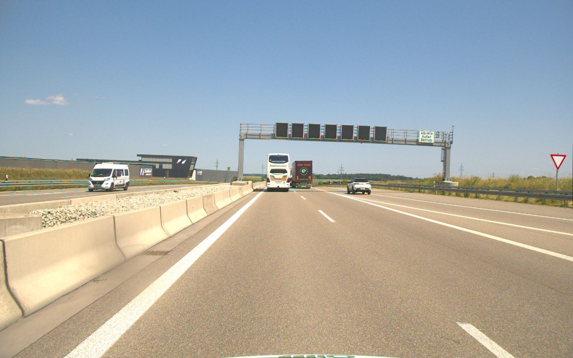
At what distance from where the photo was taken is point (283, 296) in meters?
6.14

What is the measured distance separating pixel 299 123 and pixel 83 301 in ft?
160

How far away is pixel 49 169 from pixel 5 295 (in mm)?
54843

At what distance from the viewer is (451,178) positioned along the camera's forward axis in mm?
56633

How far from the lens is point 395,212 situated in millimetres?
21034

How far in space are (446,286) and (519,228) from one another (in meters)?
9.37

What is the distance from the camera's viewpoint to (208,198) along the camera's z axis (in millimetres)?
20389

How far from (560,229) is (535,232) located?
4.36 ft

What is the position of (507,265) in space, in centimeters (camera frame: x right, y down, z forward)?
(379, 150, 846)

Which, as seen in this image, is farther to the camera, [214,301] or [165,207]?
[165,207]

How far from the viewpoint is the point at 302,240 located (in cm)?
1154

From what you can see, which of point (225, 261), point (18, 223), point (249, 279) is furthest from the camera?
point (225, 261)

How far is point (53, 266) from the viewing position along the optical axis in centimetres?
625

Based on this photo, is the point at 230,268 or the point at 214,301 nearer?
the point at 214,301

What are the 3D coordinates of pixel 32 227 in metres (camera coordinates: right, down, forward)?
(-3.61, 0.68, 6.74)

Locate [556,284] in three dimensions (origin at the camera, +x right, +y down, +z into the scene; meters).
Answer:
(3.88, 1.51, 7.04)

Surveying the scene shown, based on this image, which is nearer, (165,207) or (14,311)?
(14,311)

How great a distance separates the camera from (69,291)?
631 cm

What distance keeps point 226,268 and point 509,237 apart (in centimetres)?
805

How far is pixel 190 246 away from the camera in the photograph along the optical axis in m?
10.5

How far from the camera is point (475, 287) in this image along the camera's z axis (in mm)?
6776

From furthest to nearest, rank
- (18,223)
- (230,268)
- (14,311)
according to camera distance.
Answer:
(230,268), (18,223), (14,311)

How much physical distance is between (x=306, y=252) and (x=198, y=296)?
3.96 meters
